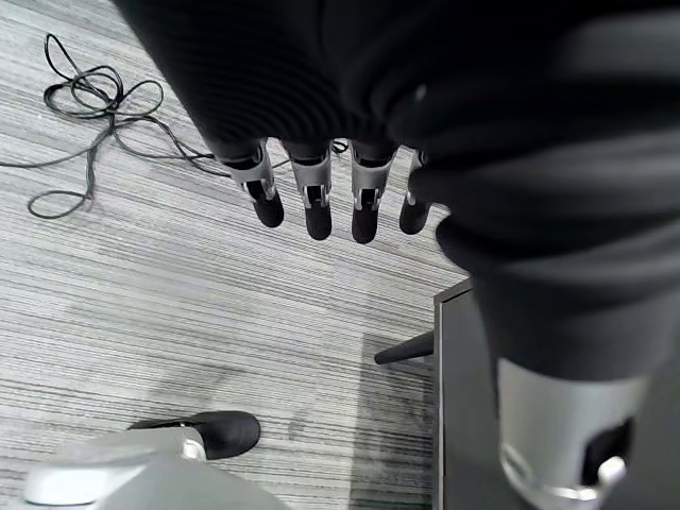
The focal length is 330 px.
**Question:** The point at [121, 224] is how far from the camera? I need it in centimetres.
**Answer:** Roughly 58.9 centimetres from the viewpoint.

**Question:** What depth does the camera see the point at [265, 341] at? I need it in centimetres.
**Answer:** Close to 58.8 centimetres.

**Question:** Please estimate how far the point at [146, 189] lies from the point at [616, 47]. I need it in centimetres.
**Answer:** Around 71.6 centimetres.

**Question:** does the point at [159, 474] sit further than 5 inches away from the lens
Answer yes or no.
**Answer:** yes

